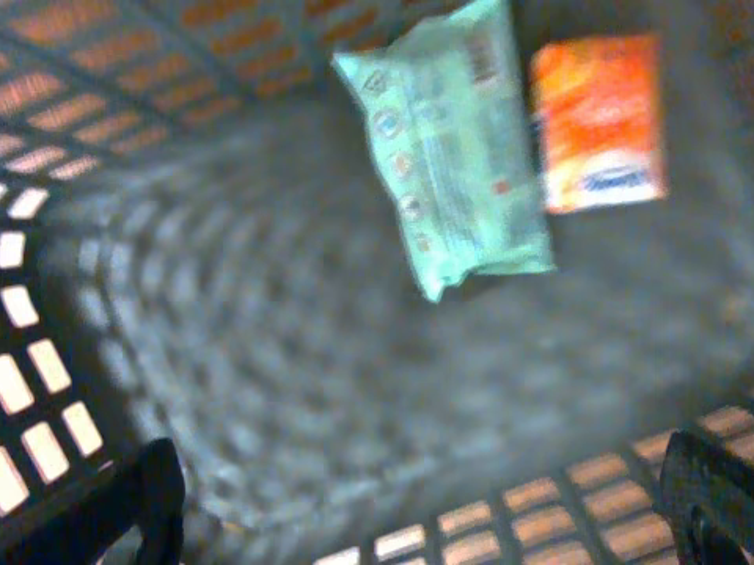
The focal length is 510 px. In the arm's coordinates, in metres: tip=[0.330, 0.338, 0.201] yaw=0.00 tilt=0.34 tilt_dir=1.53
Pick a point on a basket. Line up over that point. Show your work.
Basket: pixel (170, 292)
Going straight down, the gripper lands at: (418, 309)
Error right in the picture ≈ -0.132 m
Error up in the picture ≈ 0.008 m
Picture right, in the arm's axes = (cos(yaw), sin(yaw)) = (cos(0.00), sin(0.00)) = (1.000, 0.000)
Picture up, in the arm's axes = (-sin(yaw), cos(yaw)) = (0.000, 1.000)
Move = error right × picture right + error up × picture up = -0.132 × (1.000, 0.000) + 0.008 × (0.000, 1.000) = (-0.132, 0.008) m
Goal = tip + move = (0.330, 0.338) + (-0.132, 0.008) = (0.198, 0.346) m
Length of the move = √((-0.132)² + 0.008²) = 0.132 m
Already lined up (within 0.02 m)? 0.132 ≥ 0.02, so no
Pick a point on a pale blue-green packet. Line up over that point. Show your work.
Pale blue-green packet: pixel (435, 85)
Going straight down, the gripper lands at: (418, 309)
Error right in the picture ≈ 0.006 m
Error up in the picture ≈ 0.103 m
Picture right, in the arm's axes = (cos(yaw), sin(yaw)) = (cos(0.00), sin(0.00)) = (1.000, 0.000)
Picture up, in the arm's axes = (-sin(yaw), cos(yaw)) = (0.000, 1.000)
Move = error right × picture right + error up × picture up = 0.006 × (1.000, 0.000) + 0.103 × (0.000, 1.000) = (0.006, 0.103) m
Goal = tip + move = (0.330, 0.338) + (0.006, 0.103) = (0.336, 0.441) m
Length of the move = √(0.006² + 0.103²) = 0.103 m
Already lined up (within 0.02 m)? 0.103 ≥ 0.02, so no
